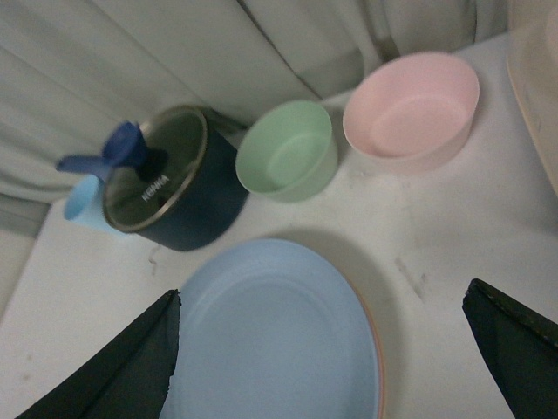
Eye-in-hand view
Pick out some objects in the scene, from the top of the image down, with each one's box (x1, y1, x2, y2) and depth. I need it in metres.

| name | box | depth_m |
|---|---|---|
| gray curtain | [0, 0, 507, 203] | 0.383 |
| pink bowl | [343, 52, 480, 174] | 0.350 |
| green cup | [236, 100, 337, 203] | 0.414 |
| dark blue pot | [104, 106, 248, 251] | 0.360 |
| light blue cup | [64, 175, 126, 236] | 0.527 |
| light blue plate | [160, 239, 382, 419] | 0.329 |

